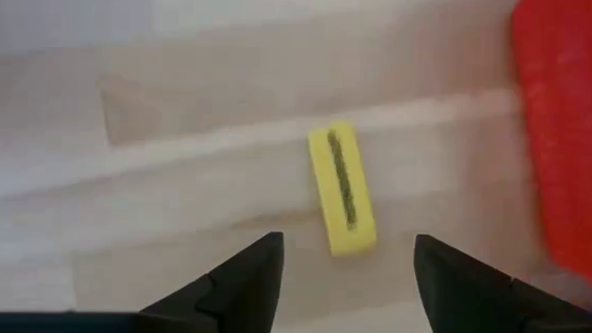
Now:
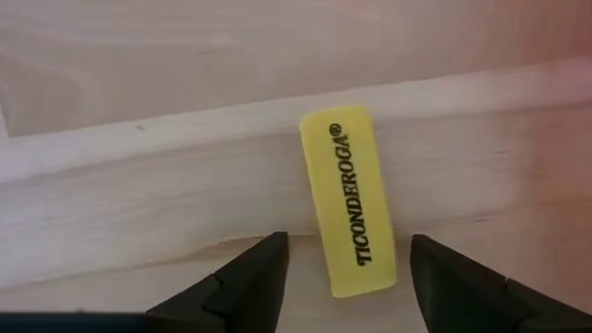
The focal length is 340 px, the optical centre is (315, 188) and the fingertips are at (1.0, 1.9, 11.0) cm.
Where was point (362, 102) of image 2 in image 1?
[348, 120]
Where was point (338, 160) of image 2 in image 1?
[333, 159]
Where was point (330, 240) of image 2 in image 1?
[329, 215]
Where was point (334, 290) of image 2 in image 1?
[332, 251]
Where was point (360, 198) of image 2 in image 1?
[349, 184]
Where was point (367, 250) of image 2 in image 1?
[354, 219]
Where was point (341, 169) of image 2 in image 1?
[336, 165]
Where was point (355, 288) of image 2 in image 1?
[347, 249]
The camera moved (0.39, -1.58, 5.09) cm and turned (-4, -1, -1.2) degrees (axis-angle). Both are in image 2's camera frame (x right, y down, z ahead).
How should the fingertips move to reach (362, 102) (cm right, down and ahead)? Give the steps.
Same point in image 1: (348, 120)
Lens distortion: small
With the camera's turn undone = (348, 120) rotated by (4, 1, 1.2) degrees = (356, 96)
Disparity in x = 356 - 362 = -6 px, too small to triangulate
Depth by eye ≈ 10.9 cm
Right of the camera = (x - centre x) × depth / focal length = (362 - 315) × 10.9 / 340 = 1.5 cm
Down from the camera = (y - centre y) × depth / focal length = (102 - 188) × 10.9 / 340 = -2.8 cm
Offset = (right, down, depth) - fingertips = (1.5, -2.8, 10.9) - (1.0, 1.9, 11.0) = (0.5, -4.7, -0.1) cm
Would closing now pinch that exact spot? no
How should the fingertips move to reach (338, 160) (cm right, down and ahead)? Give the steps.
Same point in image 1: (333, 159)
Lens distortion: small
With the camera's turn undone = (333, 159) rotated by (4, 1, 1.2) degrees = (340, 135)
Disparity in y = 135 - 160 = -25 px
Pixels from centre = 135 - 188 = -53 px
Depth = (focal length × move down - pixels from centre × move ahead) / disparity = (340 × (-1.58) - (-53) × 5.09) / (-25) = (-537.2 - (-269.77)) / (-25) = -267.43 / (-25) = 10.7 cm
Right of the camera = (x - centre x) × depth / focal length = (338 - 315) × 10.7 / 340 = 0.7 cm
Down from the camera = (y - centre y) × depth / focal length = (160 - 188) × 10.7 / 340 = -0.9 cm
Offset = (right, down, depth) - fingertips = (0.7, -0.9, 10.7) - (1.0, 1.9, 11.0) = (-0.3, -2.8, -0.3) cm
Would closing now pinch that exact spot? no
